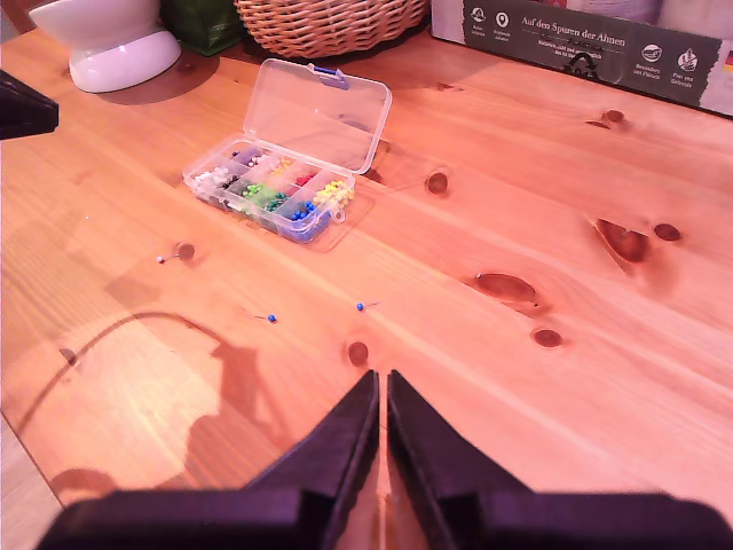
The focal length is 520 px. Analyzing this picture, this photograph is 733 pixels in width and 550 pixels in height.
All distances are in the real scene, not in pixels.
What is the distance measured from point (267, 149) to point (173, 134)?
0.371 ft

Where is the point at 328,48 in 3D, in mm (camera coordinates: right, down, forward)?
(-45, -221, 503)

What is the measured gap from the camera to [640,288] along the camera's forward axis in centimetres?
28.7

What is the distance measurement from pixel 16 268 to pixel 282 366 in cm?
23.4

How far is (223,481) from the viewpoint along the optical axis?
0.247 meters

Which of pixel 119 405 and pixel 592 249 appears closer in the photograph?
pixel 119 405

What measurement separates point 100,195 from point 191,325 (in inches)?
7.34

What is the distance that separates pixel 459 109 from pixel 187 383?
0.306 meters

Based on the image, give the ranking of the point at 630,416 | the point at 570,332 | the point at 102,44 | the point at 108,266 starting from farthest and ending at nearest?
the point at 102,44 → the point at 108,266 → the point at 570,332 → the point at 630,416

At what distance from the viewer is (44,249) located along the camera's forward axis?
0.389 m

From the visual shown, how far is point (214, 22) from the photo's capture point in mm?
580

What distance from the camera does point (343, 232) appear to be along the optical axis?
354mm

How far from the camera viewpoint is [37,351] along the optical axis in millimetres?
320

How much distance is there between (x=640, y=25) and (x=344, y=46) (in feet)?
0.846

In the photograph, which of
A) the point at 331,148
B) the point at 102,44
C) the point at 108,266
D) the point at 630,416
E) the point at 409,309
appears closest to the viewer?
the point at 630,416

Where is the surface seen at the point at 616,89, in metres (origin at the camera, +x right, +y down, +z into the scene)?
(0.196, -0.152, 0.422)

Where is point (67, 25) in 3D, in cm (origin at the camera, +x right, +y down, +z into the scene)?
(-30.1, -24.7, 50.8)

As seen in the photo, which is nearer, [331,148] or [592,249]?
[592,249]

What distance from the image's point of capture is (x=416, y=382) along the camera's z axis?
0.268 m

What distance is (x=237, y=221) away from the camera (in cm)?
37.9

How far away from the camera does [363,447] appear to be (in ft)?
0.310

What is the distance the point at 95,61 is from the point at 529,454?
1.859ft

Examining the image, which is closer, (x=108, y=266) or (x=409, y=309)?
(x=409, y=309)
